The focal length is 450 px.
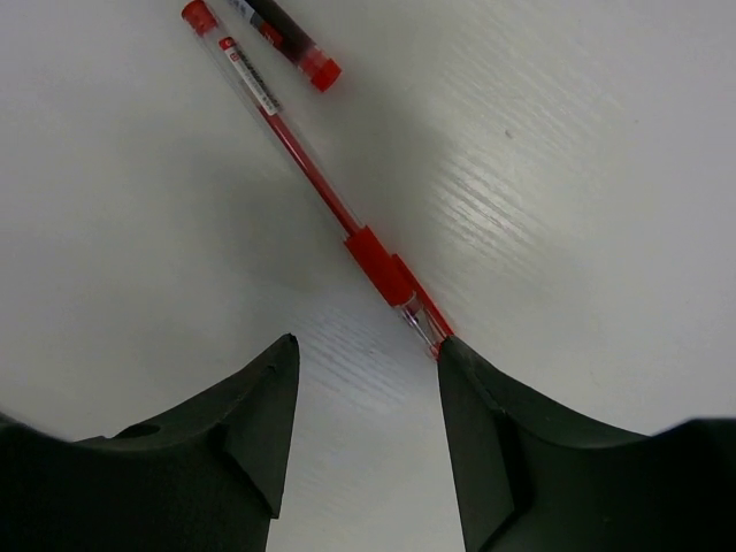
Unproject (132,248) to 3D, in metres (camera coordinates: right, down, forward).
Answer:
(-0.088, -0.012, 0.162)

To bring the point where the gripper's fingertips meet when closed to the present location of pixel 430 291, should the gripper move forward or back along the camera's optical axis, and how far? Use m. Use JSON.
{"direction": "forward", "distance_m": 0.022}

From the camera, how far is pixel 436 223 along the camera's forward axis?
0.162m

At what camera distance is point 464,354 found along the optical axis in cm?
12.5

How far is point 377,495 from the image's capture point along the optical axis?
0.206 metres

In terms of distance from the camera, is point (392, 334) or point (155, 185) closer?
point (155, 185)

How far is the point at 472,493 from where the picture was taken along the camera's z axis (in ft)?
0.334

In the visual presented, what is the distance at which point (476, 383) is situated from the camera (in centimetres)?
10.1

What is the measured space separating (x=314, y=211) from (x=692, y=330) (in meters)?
0.156

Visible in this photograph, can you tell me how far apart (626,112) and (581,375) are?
10.2cm

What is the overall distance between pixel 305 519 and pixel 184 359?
96 millimetres

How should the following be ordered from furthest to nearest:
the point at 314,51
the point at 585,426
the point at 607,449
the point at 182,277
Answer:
the point at 182,277 → the point at 314,51 → the point at 585,426 → the point at 607,449

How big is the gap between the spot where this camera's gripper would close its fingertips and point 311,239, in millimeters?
44

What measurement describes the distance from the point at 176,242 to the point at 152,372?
0.057 m

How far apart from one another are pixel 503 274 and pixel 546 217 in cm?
2.5

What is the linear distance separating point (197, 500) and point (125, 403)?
147 millimetres

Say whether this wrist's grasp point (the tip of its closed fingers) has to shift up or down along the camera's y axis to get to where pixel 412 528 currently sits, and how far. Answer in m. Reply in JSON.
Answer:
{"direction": "down", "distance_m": 0.096}

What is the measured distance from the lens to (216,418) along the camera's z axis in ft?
0.273

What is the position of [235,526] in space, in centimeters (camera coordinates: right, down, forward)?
(-2.5, 4.4, 8.0)

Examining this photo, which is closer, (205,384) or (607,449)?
(607,449)

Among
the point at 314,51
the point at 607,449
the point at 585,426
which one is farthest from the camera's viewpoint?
the point at 314,51

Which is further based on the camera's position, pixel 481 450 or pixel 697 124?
pixel 697 124

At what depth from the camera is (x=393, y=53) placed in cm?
14.2

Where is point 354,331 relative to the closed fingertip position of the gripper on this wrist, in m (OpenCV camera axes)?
(-0.006, -0.002, 0.027)

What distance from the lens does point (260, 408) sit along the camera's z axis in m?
0.097

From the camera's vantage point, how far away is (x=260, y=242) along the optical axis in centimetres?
16.2

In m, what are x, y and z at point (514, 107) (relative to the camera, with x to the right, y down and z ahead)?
(0.046, -0.057, 0.148)
